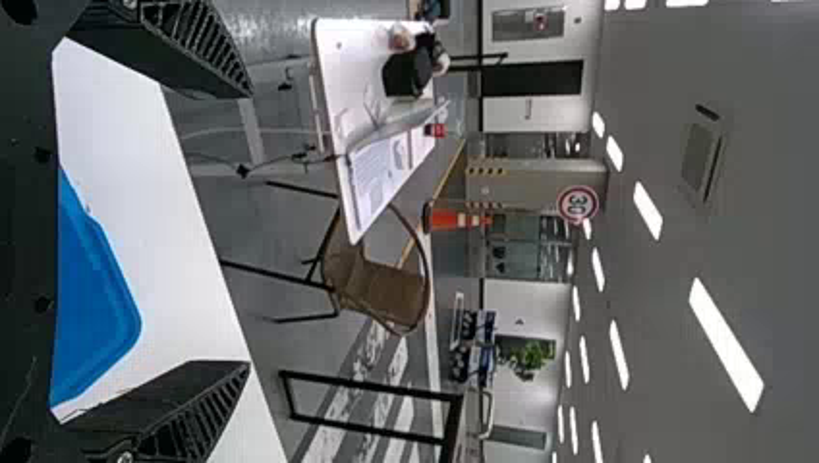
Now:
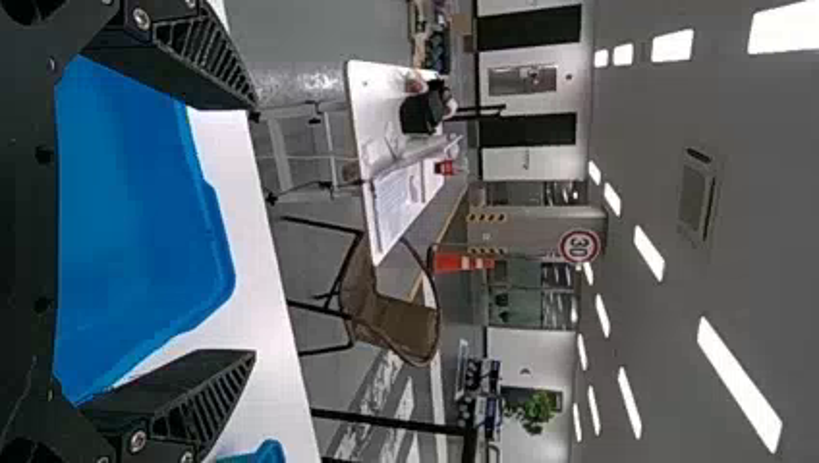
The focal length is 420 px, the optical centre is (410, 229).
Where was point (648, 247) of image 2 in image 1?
[647, 205]
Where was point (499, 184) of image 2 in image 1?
[499, 135]
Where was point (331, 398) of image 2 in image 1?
[321, 362]
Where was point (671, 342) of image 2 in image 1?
[663, 300]
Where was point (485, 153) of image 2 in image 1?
[486, 103]
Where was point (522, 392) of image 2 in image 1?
[516, 340]
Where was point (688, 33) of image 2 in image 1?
out of view
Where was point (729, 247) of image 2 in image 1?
[729, 210]
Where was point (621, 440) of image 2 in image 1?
[608, 389]
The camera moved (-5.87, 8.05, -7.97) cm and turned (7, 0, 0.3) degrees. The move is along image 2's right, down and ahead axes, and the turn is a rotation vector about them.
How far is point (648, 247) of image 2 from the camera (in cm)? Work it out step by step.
Same point in image 1: (647, 205)
Lens distortion: small
Corrected for the turn = (647, 205) rotated by (-7, 0, -0.3) degrees = (647, 255)
Shift in y = 255 - 247 = 8 px, too small to triangulate
Depth: about 524.0 cm
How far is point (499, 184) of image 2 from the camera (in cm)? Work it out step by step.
Same point in image 1: (499, 135)
Lens distortion: small
Corrected for the turn = (499, 135) rotated by (-7, 0, -0.3) degrees = (497, 187)
Shift in y = 187 - 184 = 3 px, too small to triangulate
Depth: about 1020.3 cm
